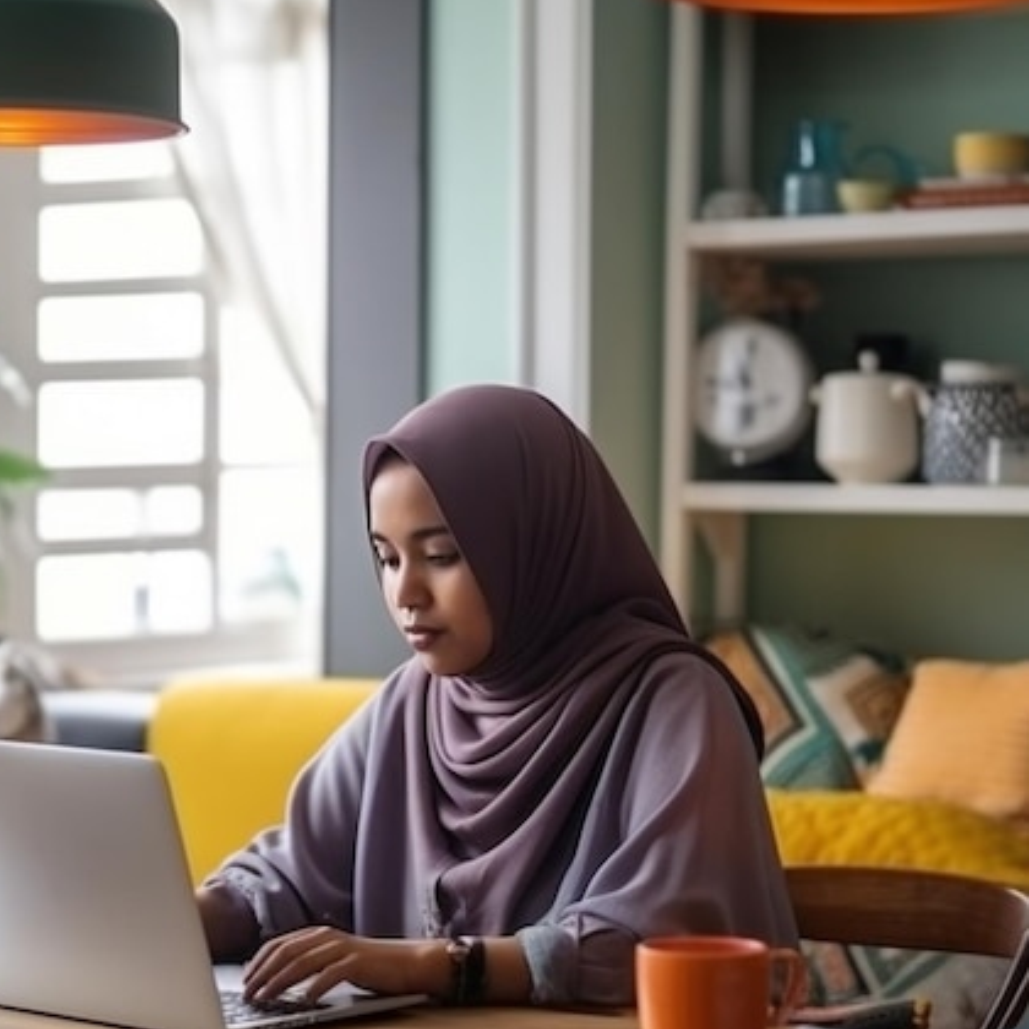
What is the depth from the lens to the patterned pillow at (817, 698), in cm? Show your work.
Edges: (730, 672), (907, 672)
Actual span across the line of sight ≈ 26.4 cm
Span in the image = 907 − 730 = 177 px
Focal length ≈ 2980 px
Distance = focal length × actual span ÷ span in the image = 2980 × 26.4 ÷ 177 = 444.5 cm
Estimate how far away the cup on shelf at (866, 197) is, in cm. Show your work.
Edges: (836, 194), (896, 194)
Actual span across the line of sight ≈ 9.0 cm
Span in the image = 896 − 836 = 60 px
Distance = focal length × actual span ÷ span in the image = 2980 × 9.0 ÷ 60 = 447.0 cm
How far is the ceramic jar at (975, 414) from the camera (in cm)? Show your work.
Edges: (975, 360), (975, 484)
Actual span across the line of sight ≈ 18.5 cm
Span in the image = 484 − 360 = 124 px
Distance = focal length × actual span ÷ span in the image = 2980 × 18.5 ÷ 124 = 444.6 cm
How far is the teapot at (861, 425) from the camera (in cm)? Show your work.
Edges: (869, 348), (869, 484)
Actual span across the line of sight ≈ 20.7 cm
Span in the image = 484 − 348 = 136 px
Distance = focal length × actual span ÷ span in the image = 2980 × 20.7 ÷ 136 = 453.6 cm
